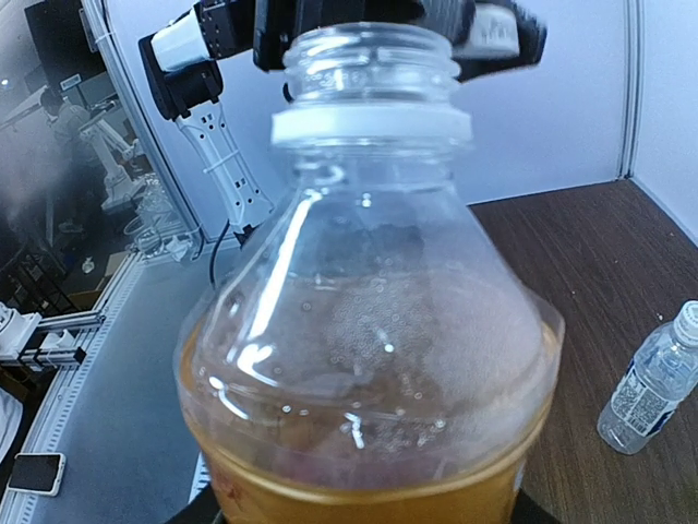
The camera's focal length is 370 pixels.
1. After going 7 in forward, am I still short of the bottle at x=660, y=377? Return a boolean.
false
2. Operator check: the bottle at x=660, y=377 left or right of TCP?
right
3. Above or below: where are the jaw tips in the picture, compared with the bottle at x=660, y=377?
below
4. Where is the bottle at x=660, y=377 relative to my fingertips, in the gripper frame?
right 9.7 in, down 3.4 in, forward 3.9 in
